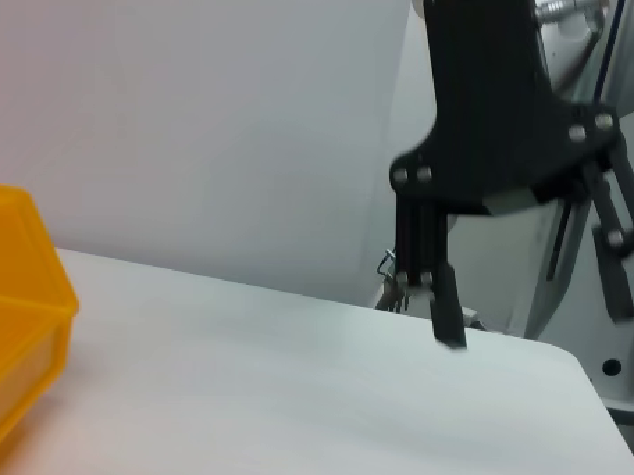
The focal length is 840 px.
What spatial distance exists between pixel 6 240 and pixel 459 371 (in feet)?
1.15

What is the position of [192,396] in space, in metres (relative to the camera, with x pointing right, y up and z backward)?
(-0.078, -0.100, -0.533)

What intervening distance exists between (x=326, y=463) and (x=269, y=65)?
412 millimetres

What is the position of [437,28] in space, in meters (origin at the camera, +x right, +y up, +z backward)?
(0.052, 0.091, -0.370)

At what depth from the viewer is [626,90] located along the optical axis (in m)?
1.92

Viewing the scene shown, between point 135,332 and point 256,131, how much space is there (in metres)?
0.25

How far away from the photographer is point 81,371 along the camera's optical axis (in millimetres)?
543

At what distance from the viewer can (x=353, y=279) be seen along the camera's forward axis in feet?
2.69

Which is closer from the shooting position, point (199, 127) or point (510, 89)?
point (510, 89)

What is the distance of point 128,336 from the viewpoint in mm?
609

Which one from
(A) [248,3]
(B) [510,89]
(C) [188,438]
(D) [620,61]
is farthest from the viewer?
(D) [620,61]

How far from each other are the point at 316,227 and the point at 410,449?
33.1cm

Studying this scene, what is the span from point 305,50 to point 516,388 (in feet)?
1.15

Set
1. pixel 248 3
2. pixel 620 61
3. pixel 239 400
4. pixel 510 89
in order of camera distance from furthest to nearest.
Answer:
pixel 620 61 > pixel 248 3 > pixel 239 400 > pixel 510 89

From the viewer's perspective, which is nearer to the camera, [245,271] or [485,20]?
[485,20]

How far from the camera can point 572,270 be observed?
2.06 metres

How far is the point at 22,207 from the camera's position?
18.09 inches

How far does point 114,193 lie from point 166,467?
1.339 feet

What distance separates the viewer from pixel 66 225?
0.81 meters

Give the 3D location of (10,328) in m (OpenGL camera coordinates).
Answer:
(-0.166, -0.050, -0.466)

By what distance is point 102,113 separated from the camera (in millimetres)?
787

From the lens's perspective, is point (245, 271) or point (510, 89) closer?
point (510, 89)

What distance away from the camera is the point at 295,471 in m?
0.46
